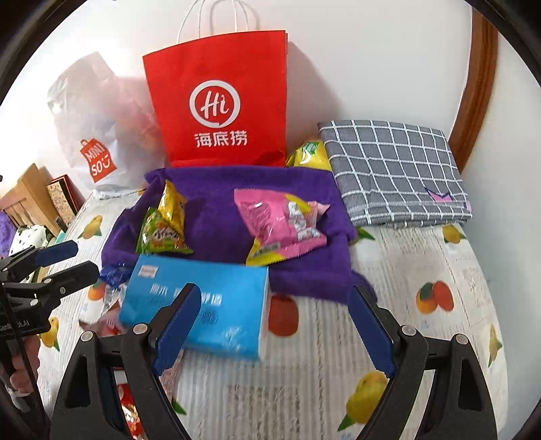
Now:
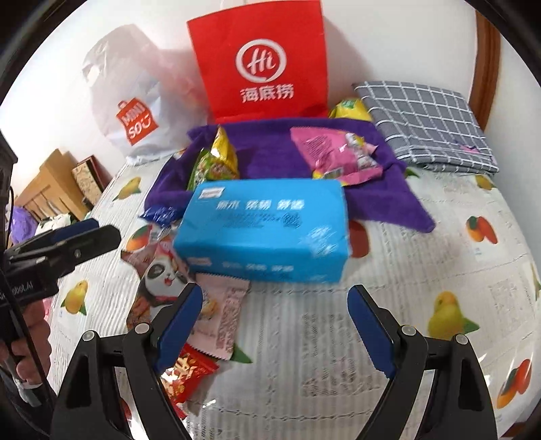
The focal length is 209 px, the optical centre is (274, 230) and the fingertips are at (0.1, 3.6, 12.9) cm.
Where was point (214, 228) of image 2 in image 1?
[148, 313]
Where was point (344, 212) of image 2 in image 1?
[263, 307]
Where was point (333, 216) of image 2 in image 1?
[248, 314]
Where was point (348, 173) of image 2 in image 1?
[286, 245]
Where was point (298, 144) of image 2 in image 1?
[240, 209]
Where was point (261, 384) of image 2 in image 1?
[193, 432]
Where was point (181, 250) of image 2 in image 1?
[125, 324]
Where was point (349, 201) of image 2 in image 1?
[279, 283]
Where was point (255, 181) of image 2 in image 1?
[186, 262]
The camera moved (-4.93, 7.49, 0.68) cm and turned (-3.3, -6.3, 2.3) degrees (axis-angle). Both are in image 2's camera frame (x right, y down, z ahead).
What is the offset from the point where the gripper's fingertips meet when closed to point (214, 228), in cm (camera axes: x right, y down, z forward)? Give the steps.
Match in image 1: (148, 313)
Lens distortion: too large to triangulate
Estimated depth ≈ 17.4 cm
Right of the camera ≈ -5.2 cm
Down from the camera ≈ -0.2 cm
From the fingertips = (right, down, depth) - fingertips = (-5.2, -0.2, 17.4) - (0.1, 3.6, 12.9) = (-5.3, -3.8, 4.5) cm
Is that point where the fingertips would close? no
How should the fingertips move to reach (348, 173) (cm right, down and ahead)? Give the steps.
Match in image 1: (286, 245)
Lens distortion: too large to triangulate
Estimated depth ≈ 24.4 cm
Right of the camera ≈ 9.3 cm
Down from the camera ≈ -7.2 cm
From the fingertips = (right, down, depth) - fingertips = (9.3, -7.2, 24.4) - (0.1, 3.6, 12.9) = (9.2, -10.8, 11.5) cm
Is that point where the fingertips would close? no
